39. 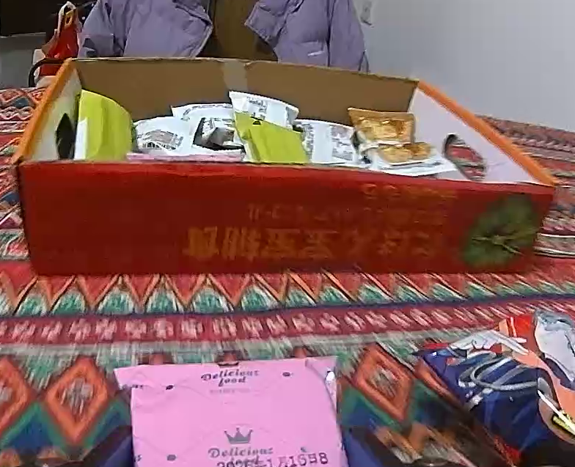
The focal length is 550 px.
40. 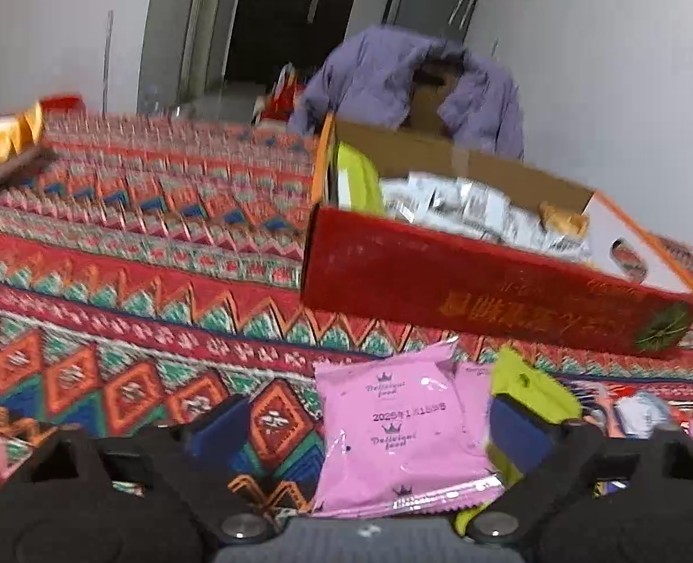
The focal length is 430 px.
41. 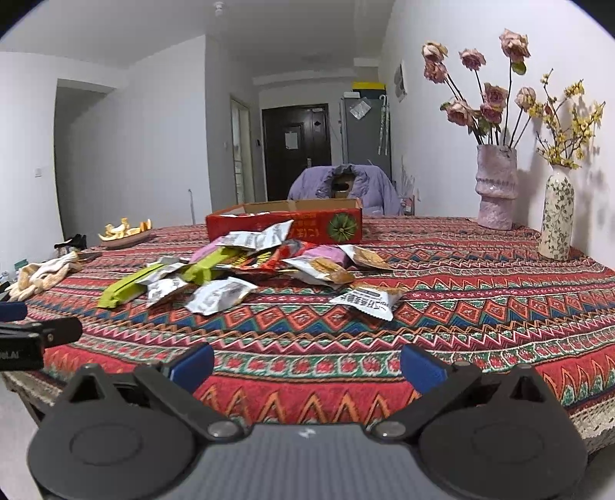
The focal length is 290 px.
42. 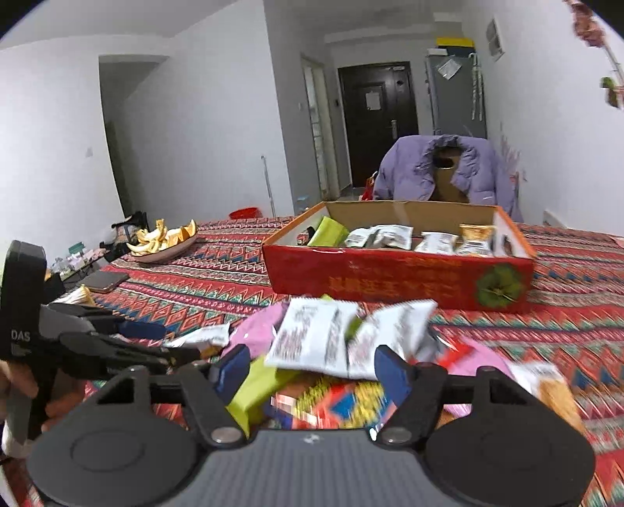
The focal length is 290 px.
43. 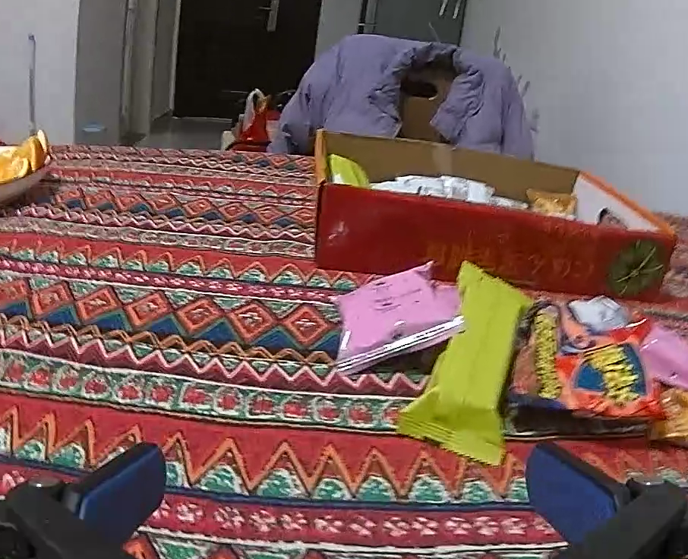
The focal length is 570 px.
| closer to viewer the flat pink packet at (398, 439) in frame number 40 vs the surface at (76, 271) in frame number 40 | The flat pink packet at (398, 439) in frame number 40. |
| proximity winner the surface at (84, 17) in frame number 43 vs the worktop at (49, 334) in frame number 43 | The worktop at (49, 334) in frame number 43. |
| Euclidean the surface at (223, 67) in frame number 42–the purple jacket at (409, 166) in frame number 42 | 2521 millimeters. |
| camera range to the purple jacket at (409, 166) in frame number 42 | 1094 millimeters. |
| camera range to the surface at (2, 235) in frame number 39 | 309 millimeters. |
